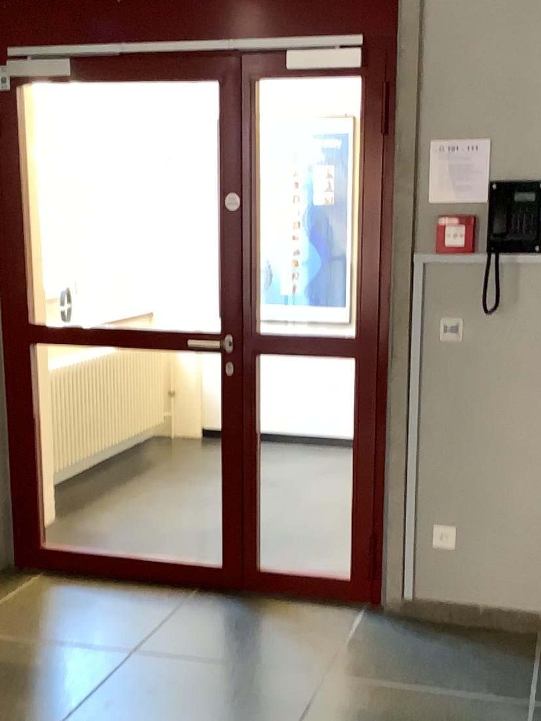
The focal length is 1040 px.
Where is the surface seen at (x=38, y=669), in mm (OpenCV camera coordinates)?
(-802, 1072, 3563)

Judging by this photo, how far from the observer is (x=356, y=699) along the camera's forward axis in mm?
3338

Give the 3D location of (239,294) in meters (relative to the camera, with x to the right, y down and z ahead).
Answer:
(-0.12, -0.26, 4.13)

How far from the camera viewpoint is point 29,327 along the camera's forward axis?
4.42 meters

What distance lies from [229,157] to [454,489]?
1537mm

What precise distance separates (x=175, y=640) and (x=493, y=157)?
2104 mm

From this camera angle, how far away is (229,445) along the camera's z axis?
13.7 feet

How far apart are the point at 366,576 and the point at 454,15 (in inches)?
84.2

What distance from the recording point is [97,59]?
4.11 metres

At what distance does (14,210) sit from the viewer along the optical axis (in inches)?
172

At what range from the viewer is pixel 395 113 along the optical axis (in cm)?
382

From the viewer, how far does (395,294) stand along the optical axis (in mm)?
3916

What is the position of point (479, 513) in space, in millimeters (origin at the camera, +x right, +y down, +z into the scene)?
(796, 584, 3924)

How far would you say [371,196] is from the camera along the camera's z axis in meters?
3.93

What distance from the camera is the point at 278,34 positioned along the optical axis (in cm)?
394
